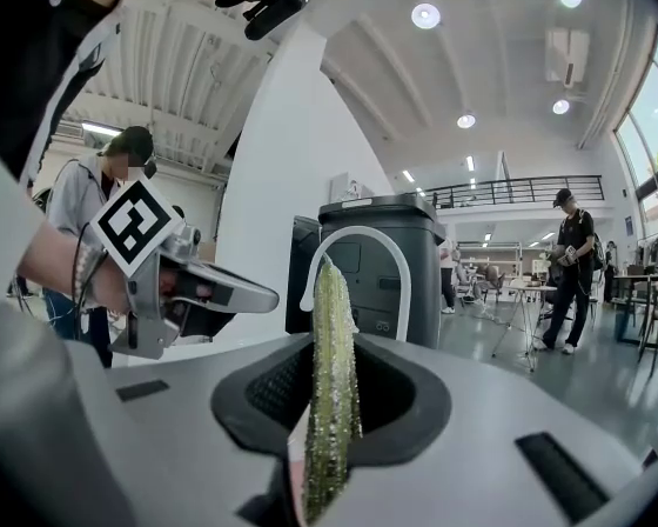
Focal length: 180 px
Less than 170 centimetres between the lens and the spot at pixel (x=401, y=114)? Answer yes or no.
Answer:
No.
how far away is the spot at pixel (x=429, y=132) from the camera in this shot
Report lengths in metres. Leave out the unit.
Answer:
3.870
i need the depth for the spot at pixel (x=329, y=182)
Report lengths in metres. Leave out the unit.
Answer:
2.009
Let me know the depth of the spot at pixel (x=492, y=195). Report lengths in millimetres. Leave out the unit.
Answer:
3682
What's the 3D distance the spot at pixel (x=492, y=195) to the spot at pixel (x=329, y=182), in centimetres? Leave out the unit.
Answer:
503.7
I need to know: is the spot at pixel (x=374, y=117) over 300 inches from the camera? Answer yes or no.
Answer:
No.
